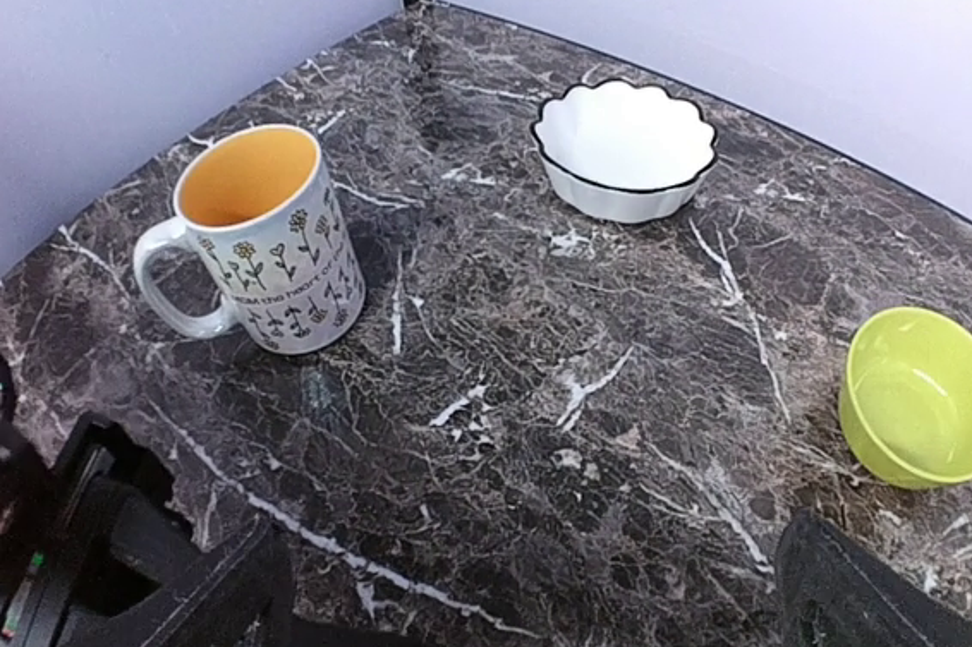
### To end up at the green bowl seen at (924, 405), should the patterned cup be nudged left or right?
Right

### The patterned cup: which way does the white bowl seen at (627, 151) have to move to get there, right or left?
Left

### The white bowl seen at (627, 151) is the goal; which way does the patterned cup move relative to the camera: farther or closer?
Farther

### Given a maximum jaw aperture of 7 centimetres, is the white bowl seen at (627, 151) narrow enough to be grasped between the jaws?
No

